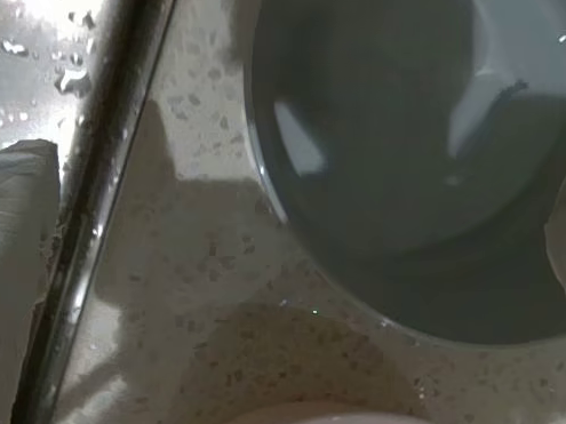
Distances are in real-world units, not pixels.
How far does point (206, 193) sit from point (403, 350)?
0.08 m.

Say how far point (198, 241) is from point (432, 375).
0.08 m.

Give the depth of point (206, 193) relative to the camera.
0.21 m.

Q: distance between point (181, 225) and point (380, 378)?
0.08 m.

